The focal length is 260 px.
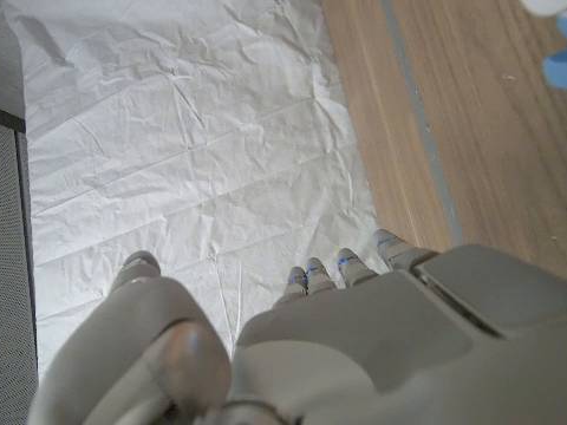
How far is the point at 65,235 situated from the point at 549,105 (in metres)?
0.820

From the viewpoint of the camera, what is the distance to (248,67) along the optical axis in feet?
1.935

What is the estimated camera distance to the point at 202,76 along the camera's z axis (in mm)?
604

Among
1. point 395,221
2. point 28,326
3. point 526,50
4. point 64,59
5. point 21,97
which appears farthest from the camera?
point 21,97

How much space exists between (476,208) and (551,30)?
0.362 ft

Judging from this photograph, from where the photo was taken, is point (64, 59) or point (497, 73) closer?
point (497, 73)

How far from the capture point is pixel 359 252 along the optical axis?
0.516 m

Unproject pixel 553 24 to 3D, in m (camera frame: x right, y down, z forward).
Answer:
(0.116, -0.075, 0.132)

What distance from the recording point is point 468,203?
22.2 centimetres

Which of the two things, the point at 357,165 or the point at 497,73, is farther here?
the point at 357,165

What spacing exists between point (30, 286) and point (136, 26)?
1.306 m

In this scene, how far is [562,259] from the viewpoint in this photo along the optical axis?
15.1 centimetres

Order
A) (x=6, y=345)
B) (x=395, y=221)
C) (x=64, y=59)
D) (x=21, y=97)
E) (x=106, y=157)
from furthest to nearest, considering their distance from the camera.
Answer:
(x=21, y=97)
(x=6, y=345)
(x=64, y=59)
(x=106, y=157)
(x=395, y=221)

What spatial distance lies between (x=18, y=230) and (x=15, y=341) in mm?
499

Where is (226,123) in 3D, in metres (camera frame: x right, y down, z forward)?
(-0.130, -0.182, 0.581)

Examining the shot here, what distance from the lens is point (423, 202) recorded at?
1.000 ft

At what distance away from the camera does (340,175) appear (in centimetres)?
54.1

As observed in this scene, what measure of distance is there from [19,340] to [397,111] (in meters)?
1.702

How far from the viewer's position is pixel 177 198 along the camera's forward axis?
57.3 centimetres

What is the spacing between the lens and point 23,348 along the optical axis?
1.086 meters

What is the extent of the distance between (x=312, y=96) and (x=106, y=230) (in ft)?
1.805

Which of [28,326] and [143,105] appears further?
[28,326]

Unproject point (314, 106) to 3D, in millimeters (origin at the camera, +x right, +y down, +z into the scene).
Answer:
(62, -200, 563)
